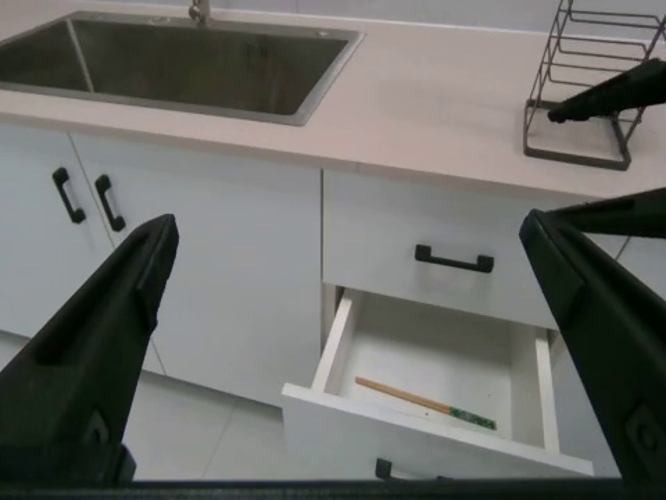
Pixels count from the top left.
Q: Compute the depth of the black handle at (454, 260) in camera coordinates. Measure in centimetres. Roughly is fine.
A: About 62 centimetres.
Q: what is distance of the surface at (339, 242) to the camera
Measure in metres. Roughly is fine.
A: About 0.65 metres.
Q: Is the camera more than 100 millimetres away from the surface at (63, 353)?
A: No.
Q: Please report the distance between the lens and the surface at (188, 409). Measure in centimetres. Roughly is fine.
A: About 107 centimetres.
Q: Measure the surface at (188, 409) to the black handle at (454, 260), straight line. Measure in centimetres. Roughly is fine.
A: About 77 centimetres.
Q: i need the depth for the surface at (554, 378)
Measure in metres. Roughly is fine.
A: About 0.72 metres.
